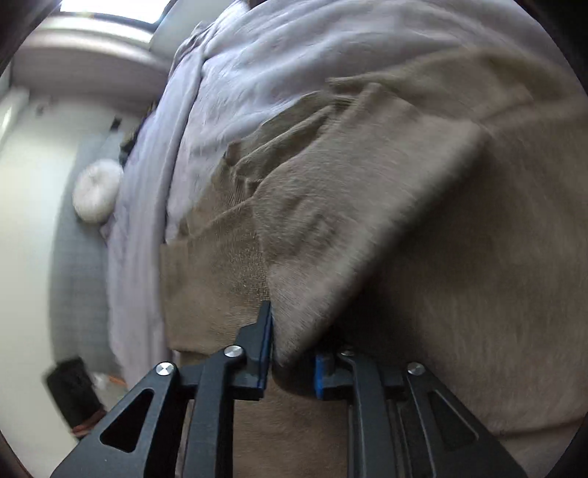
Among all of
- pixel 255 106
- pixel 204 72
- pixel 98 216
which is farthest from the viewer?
pixel 98 216

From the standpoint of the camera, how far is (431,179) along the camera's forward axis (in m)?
0.071

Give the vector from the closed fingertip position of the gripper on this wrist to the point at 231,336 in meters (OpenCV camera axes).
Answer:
(-0.044, 0.029, 0.031)

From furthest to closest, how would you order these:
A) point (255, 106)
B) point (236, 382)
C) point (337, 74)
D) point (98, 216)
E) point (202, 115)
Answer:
point (98, 216), point (202, 115), point (255, 106), point (337, 74), point (236, 382)

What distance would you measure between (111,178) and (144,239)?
0.992 meters

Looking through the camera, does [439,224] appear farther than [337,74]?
No

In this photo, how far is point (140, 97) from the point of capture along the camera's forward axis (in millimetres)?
1300

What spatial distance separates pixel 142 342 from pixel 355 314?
17.55 inches

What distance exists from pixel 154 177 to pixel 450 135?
0.532m

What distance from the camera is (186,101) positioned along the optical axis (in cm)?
40.3

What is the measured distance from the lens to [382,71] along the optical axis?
0.364 feet

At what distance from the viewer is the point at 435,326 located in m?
0.084

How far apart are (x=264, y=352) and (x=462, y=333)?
87 millimetres

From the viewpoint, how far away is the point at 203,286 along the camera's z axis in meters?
0.198

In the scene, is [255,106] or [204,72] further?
[204,72]

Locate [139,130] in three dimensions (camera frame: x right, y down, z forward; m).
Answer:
(-0.965, -0.779, 1.083)

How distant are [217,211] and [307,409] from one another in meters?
0.173

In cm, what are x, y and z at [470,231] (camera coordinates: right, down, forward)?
(8.3, -0.9, 7.9)

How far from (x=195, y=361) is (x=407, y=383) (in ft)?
0.680

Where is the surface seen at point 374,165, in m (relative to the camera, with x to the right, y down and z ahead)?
(0.037, -0.036, 0.088)

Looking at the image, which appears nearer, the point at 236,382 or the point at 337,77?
the point at 236,382

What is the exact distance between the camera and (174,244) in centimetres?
25.2

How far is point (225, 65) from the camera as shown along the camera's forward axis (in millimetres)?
308

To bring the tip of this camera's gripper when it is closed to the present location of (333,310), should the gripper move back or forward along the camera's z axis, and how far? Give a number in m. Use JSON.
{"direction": "back", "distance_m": 0.045}

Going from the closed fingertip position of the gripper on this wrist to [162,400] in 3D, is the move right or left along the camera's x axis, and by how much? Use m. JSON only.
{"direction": "left", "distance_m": 0.040}

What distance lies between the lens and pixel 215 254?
0.190 metres

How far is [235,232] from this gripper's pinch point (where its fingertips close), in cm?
7.9
